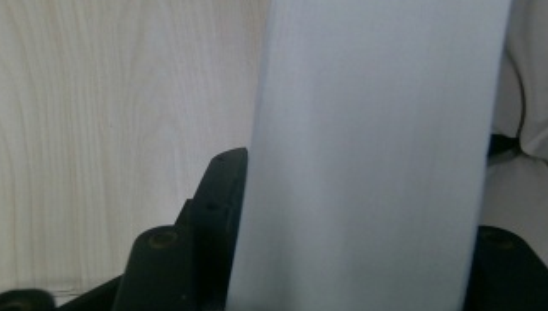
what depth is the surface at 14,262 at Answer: approx. 30.0 centimeters
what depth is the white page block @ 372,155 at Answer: approx. 6.3 centimeters
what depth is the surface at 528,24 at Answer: approx. 35.0 centimeters
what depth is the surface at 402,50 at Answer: approx. 6.2 centimeters
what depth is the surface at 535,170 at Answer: approx. 34.1 centimeters
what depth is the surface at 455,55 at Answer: approx. 6.1 centimeters
